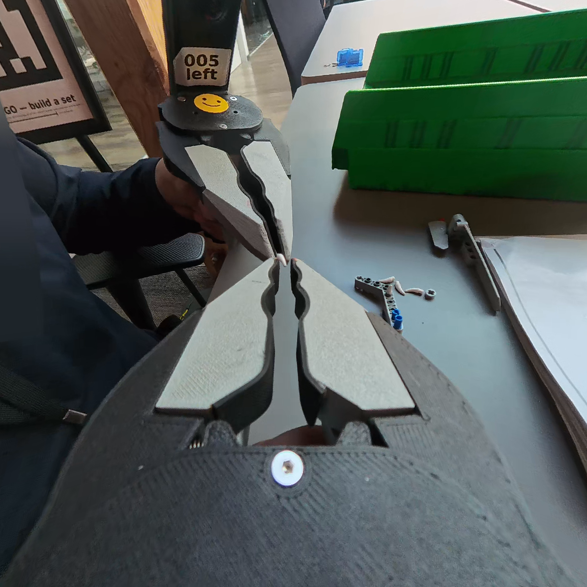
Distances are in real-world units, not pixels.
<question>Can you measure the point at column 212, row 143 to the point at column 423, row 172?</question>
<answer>8.2 inches.</answer>
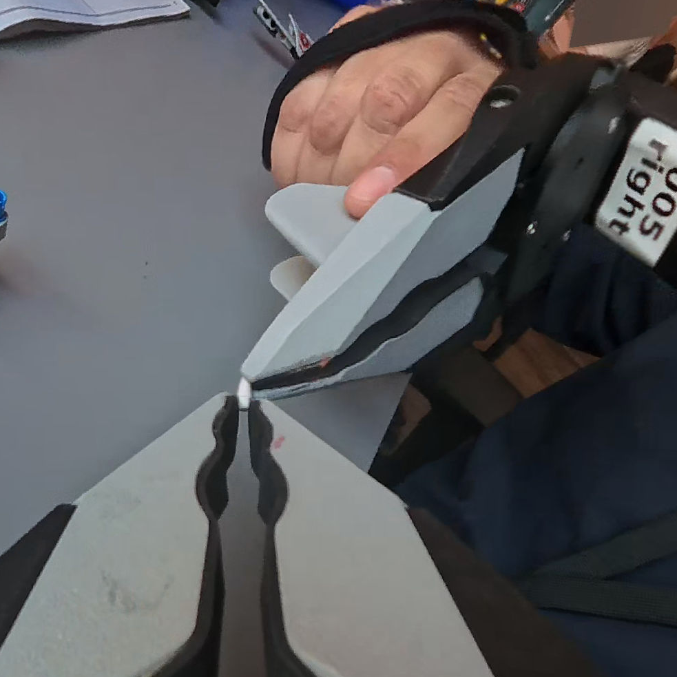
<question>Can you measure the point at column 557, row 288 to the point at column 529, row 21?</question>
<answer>24.4 inches.</answer>
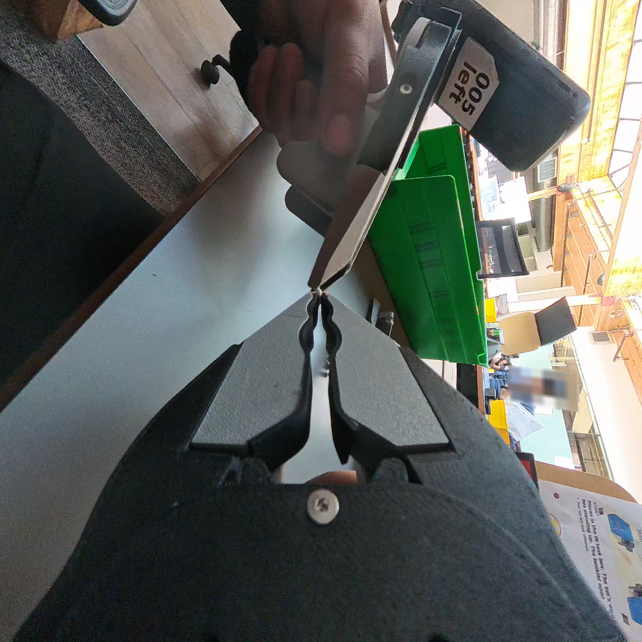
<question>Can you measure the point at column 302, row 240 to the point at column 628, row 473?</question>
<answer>259.0 inches.</answer>
